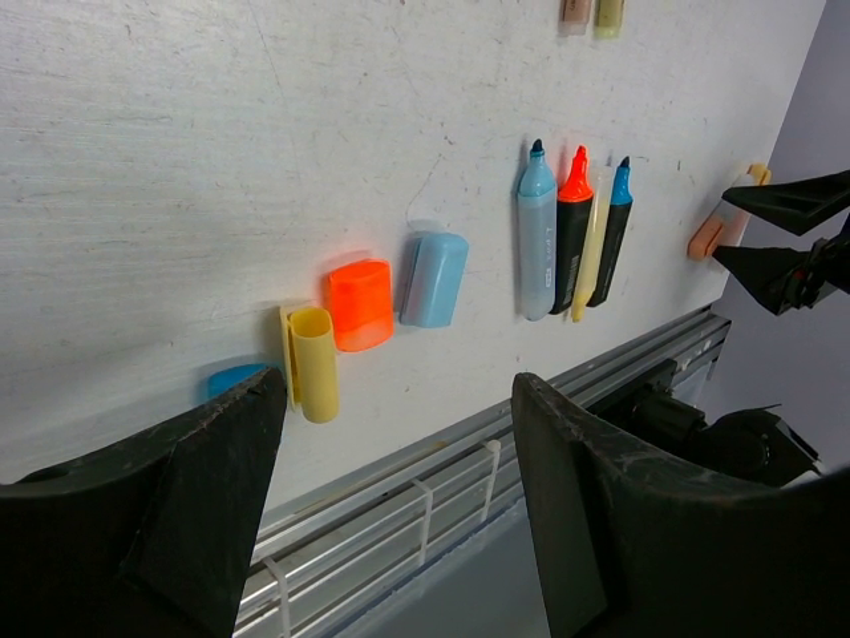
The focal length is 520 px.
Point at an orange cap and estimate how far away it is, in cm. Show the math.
Location: (359, 286)
Edge pixels: (358, 262), (363, 349)
Size in pixels = sqrt((363 - 358)**2 + (349 - 262)**2) = 87 px
True size ~ 3.4 cm
Depth = focal length * true size / size in pixels = 520 * 3.4 / 87 = 20.3 cm
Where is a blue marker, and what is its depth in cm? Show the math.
Location: (620, 198)
Edge pixels: (600, 304), (629, 162)
Size in pixels = sqrt((629 - 600)**2 + (304 - 162)**2) = 145 px
True size ~ 9.5 cm
Depth = focal length * true size / size in pixels = 520 * 9.5 / 145 = 34.1 cm
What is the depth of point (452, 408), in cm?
29.6
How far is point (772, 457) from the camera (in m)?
0.426
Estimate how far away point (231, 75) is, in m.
0.149
